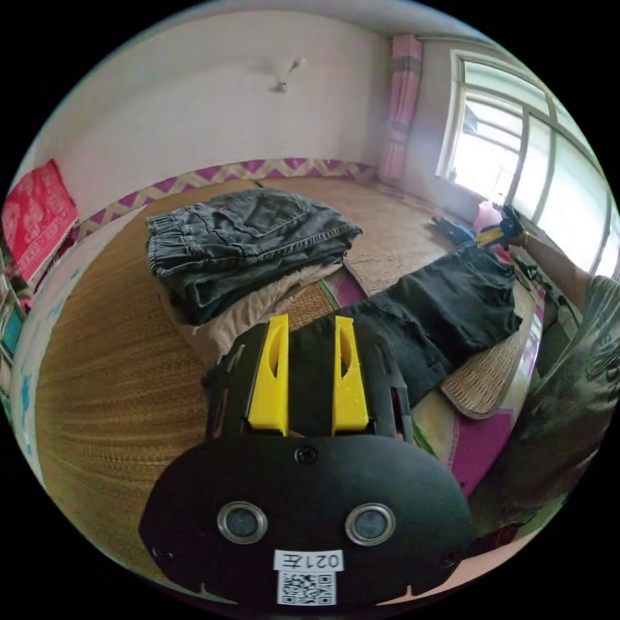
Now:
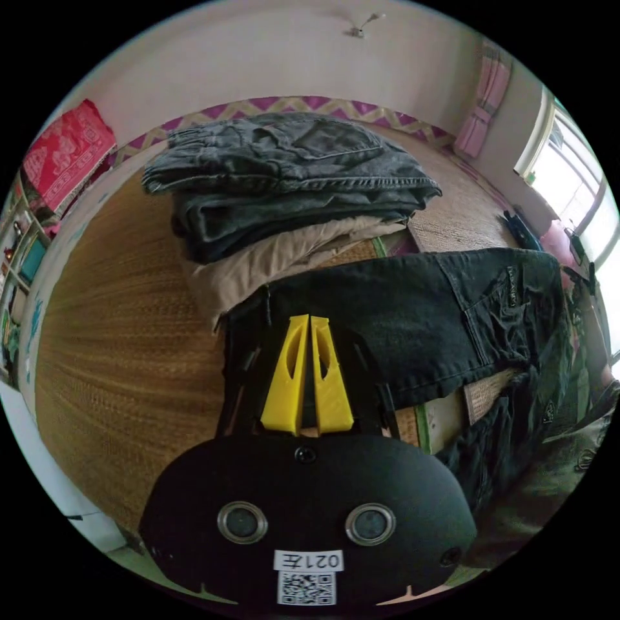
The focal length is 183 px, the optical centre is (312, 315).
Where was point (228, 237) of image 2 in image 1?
[214, 302]
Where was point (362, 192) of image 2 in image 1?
[301, 251]
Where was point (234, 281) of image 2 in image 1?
[225, 332]
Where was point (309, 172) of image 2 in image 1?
[261, 248]
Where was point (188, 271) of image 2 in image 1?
[186, 332]
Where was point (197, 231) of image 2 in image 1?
[194, 300]
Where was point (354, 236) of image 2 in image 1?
[303, 283]
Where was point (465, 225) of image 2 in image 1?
[394, 245]
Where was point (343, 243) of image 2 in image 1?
[296, 290]
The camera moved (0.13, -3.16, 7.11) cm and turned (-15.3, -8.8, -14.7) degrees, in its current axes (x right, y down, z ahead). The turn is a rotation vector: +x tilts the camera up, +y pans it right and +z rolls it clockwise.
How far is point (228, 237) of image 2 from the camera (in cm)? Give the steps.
Same point in image 1: (214, 302)
Lens distortion: too large to triangulate
Depth by eye: about 16.0 cm
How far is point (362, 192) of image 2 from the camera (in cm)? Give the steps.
Same point in image 1: (301, 251)
Lens distortion: too large to triangulate
Depth by eye: about 18.7 cm
